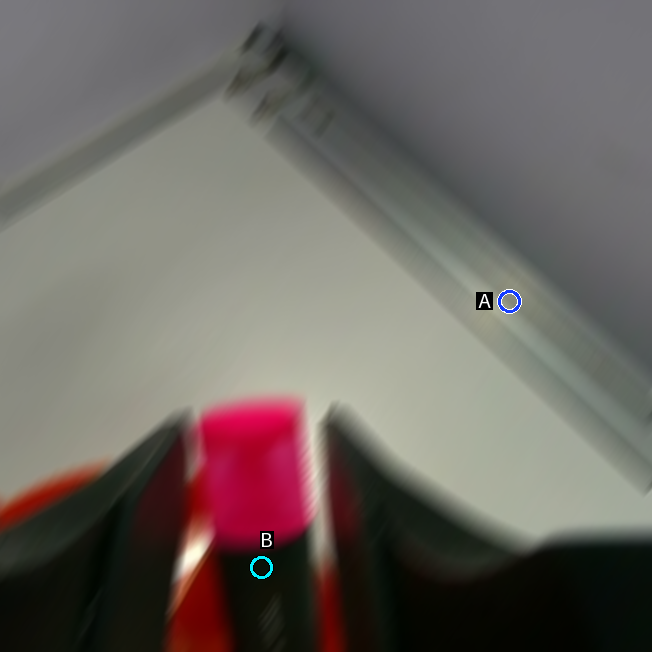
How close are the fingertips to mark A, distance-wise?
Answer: Looks like 9.5 in.
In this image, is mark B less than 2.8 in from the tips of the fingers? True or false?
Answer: true
